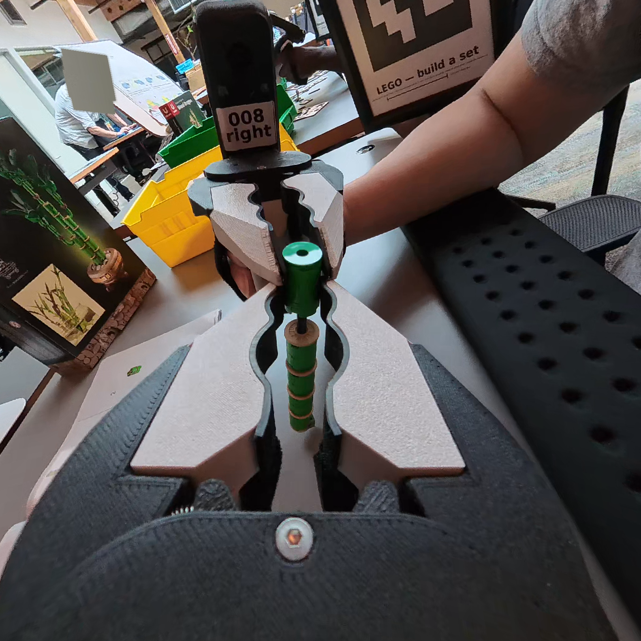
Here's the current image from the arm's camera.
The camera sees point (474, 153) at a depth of 12.1 inches.
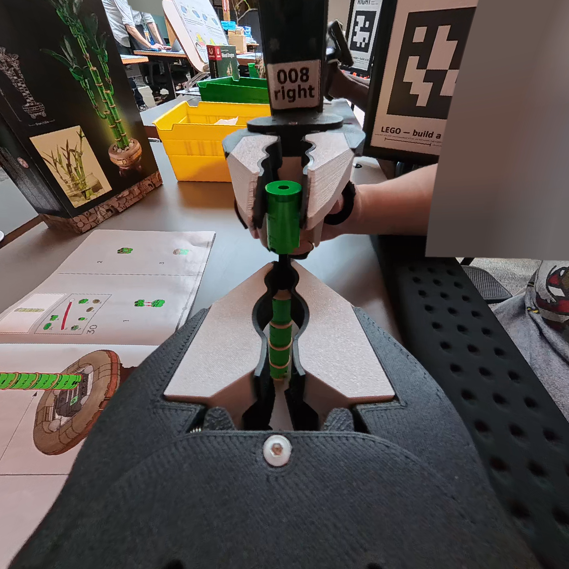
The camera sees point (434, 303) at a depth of 9.8 inches.
